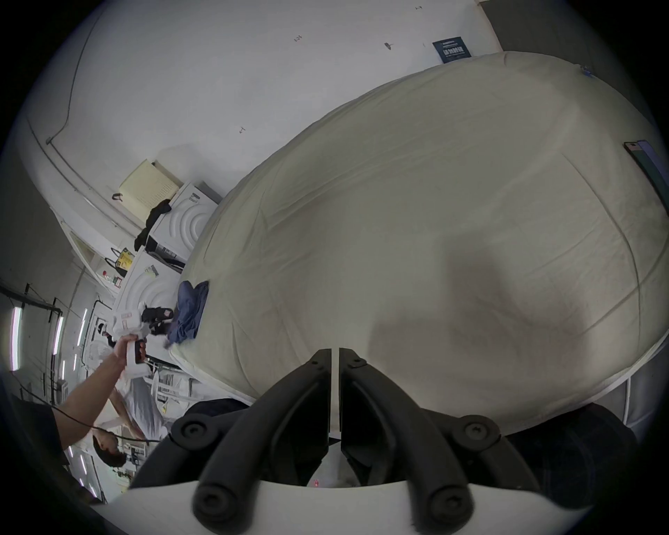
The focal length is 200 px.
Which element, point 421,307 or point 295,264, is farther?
point 295,264

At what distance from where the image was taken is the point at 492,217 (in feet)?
0.465

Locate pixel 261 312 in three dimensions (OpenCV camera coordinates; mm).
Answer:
(-108, 66, 274)

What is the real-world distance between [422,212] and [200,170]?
5.611 feet

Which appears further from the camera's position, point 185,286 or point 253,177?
point 253,177

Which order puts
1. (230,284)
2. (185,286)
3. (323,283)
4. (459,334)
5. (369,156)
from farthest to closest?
(185,286), (230,284), (369,156), (323,283), (459,334)

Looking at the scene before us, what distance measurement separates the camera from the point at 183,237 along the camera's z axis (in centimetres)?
107.9

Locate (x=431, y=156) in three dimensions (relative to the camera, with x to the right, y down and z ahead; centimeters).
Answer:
(13.3, -15.2, 22.2)

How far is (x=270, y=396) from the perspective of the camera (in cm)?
6.2

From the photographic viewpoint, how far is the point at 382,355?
150mm

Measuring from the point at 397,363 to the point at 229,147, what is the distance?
59.33 inches

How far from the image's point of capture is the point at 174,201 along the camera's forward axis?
1.048 meters

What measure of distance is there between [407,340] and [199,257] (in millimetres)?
947

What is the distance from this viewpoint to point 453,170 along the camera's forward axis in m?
0.191

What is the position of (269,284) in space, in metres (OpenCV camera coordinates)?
(-0.100, 0.025, 0.294)

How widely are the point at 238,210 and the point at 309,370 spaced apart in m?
0.772

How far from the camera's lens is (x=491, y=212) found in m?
0.144

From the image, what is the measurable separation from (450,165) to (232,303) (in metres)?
0.419

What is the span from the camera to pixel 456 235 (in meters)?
0.158

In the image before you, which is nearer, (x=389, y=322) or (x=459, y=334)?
(x=459, y=334)

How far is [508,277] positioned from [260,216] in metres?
0.511

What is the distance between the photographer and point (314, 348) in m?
0.192

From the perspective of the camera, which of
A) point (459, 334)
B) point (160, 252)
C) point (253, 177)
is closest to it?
point (459, 334)
